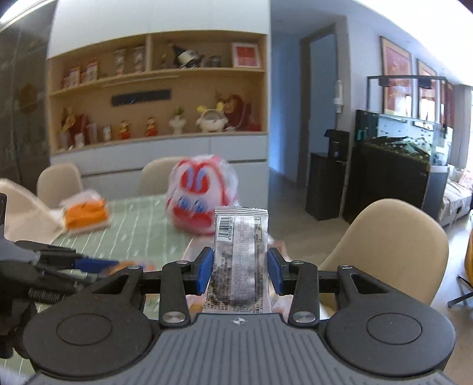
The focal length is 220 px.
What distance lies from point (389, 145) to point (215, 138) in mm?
1566

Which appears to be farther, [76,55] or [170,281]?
[76,55]

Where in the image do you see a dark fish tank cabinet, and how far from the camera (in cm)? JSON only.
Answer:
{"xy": [387, 177], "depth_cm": 166.5}

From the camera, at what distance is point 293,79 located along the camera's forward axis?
277.9 cm

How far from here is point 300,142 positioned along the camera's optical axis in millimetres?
3115

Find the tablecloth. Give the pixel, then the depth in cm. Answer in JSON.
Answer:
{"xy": [142, 225], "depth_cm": 64.7}

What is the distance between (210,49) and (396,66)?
91.39 inches

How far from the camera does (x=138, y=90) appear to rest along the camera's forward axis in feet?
4.768

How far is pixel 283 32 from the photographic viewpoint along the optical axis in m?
2.414

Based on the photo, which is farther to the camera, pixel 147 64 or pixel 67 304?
pixel 147 64

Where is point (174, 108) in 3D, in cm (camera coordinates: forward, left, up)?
(156.6, 48.9, 71.1)

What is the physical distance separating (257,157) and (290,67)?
6.705ft

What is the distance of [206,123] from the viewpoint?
1.517 metres

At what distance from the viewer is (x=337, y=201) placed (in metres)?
2.331

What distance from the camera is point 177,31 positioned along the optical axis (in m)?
1.141

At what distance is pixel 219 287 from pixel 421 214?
0.620 metres

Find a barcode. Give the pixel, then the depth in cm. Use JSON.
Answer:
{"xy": [225, 228], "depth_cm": 14.4}

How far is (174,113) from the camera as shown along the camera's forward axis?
1.575 meters

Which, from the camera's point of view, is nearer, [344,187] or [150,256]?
[150,256]

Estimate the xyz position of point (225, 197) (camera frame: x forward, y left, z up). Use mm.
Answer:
(563, 32, 7)
